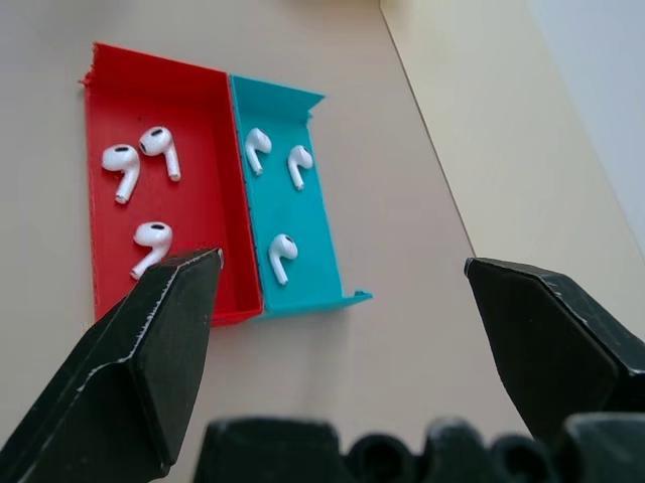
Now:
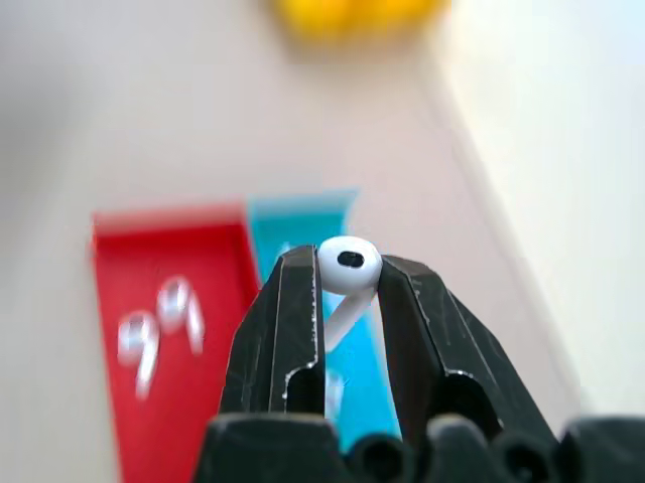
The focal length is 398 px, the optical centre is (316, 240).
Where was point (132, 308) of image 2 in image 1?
[118, 142]
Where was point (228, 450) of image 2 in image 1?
on the gripper
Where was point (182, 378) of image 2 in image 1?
[158, 206]
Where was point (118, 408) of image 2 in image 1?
[97, 216]
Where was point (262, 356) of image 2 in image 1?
on the gripper
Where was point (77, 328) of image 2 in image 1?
[65, 145]
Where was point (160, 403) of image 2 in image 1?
[136, 221]
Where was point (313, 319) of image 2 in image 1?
on the gripper
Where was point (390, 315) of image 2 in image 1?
on the gripper
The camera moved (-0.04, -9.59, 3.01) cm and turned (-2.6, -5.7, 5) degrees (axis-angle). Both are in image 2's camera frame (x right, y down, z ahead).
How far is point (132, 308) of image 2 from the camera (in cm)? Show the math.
In image 1: (118, 142)
Lens distortion: small
With the camera's turn undone = (118, 142) rotated by (2.6, 5.7, -5) degrees = (155, 143)
Disparity in y = 143 − 308 = -165 px
Pixels from centre = 143 − 240 = -97 px
Depth = (focal length × move down − pixels from centre × move ahead) ÷ disparity = (398 × (-9.59) − (-97) × 3.01) ÷ (-165) = (-3816.82 − (-291.97)) ÷ (-165) = -3524.85 ÷ (-165) = 21.4 cm
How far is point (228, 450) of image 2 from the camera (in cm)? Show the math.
In image 1: it moves with the camera, so can't triangulate
Estimated depth ≈ 4.6 cm
